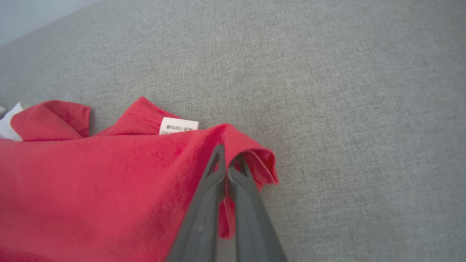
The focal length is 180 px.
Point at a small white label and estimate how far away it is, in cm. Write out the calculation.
Pixel: (178, 125)
Opposite edges: (160, 125), (198, 125)
Span in the image = 198 − 160 = 38 px
True span ≈ 2.7 cm
Distance from the camera = focal length × true span ÷ span in the image = 180 × 2.7 ÷ 38 = 12.8 cm
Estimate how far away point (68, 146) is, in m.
0.117
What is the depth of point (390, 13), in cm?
13.7
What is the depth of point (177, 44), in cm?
16.7
